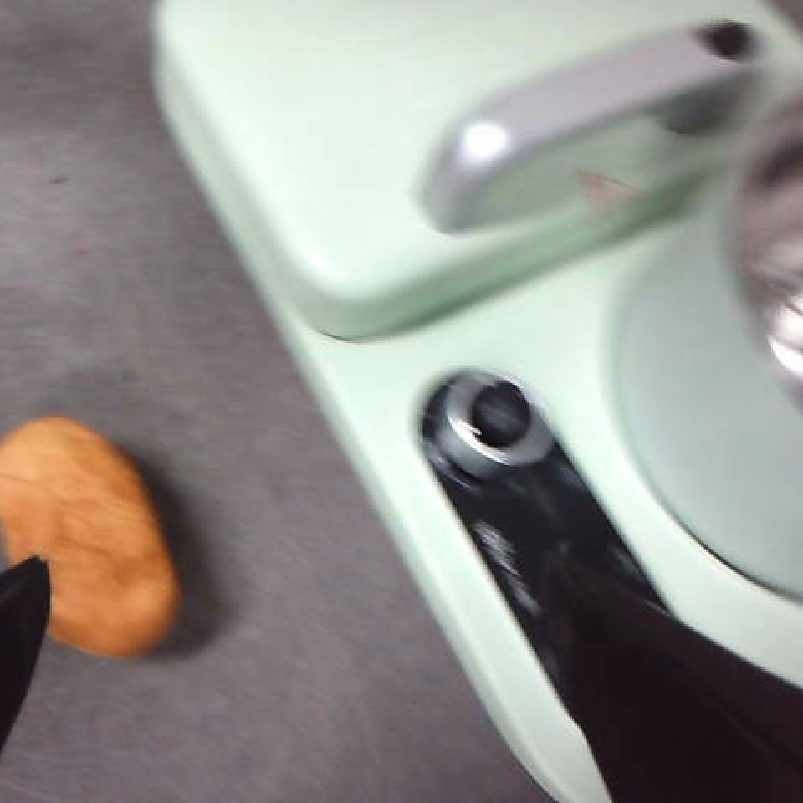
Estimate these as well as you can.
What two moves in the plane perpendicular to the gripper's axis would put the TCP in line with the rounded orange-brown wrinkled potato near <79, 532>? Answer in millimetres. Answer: 73mm to the left / 61mm down.
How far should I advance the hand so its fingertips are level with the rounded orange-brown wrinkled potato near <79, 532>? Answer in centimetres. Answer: Approx. 11.6cm.
